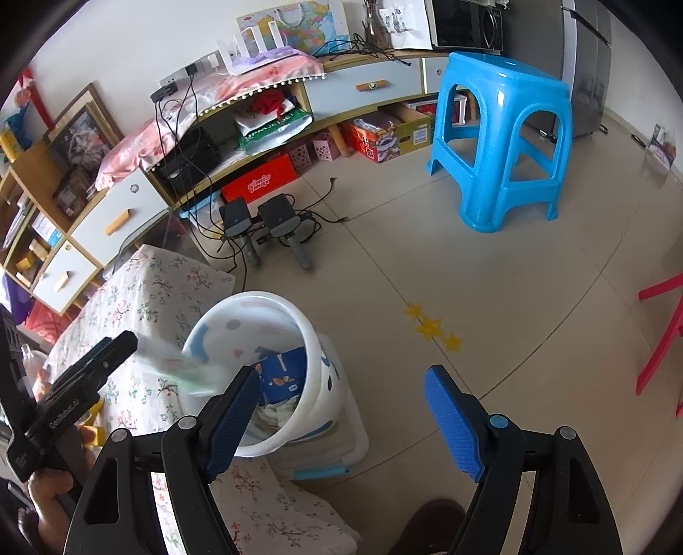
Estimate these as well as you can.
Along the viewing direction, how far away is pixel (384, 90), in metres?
~0.719 m
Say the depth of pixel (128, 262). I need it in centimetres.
~39.1 cm
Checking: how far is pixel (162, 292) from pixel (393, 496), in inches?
~21.9 in
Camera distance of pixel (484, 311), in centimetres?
~54.5 cm
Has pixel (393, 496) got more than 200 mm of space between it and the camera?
Yes
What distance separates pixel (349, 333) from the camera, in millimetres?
~587 mm
